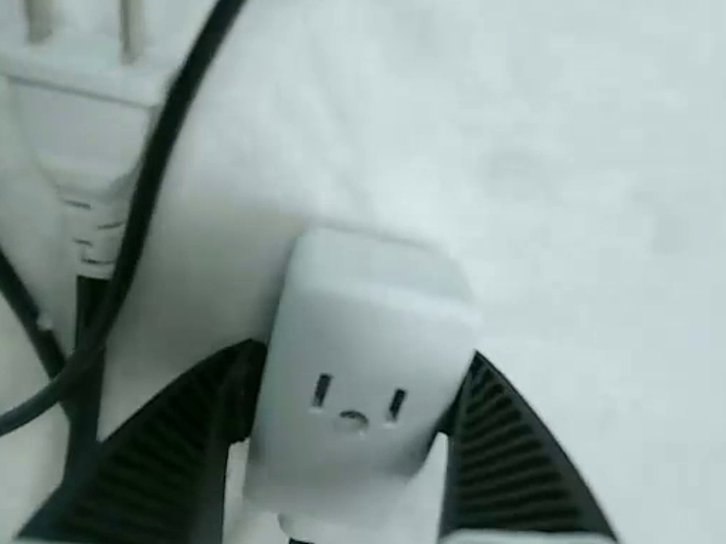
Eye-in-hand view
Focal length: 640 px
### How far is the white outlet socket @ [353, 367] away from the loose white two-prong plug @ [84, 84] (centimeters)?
6.6

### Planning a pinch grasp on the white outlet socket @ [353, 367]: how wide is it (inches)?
1.3

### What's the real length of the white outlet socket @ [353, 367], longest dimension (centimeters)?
5.7

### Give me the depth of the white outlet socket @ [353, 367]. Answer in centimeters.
11.2

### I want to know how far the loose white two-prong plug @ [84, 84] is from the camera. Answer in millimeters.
108

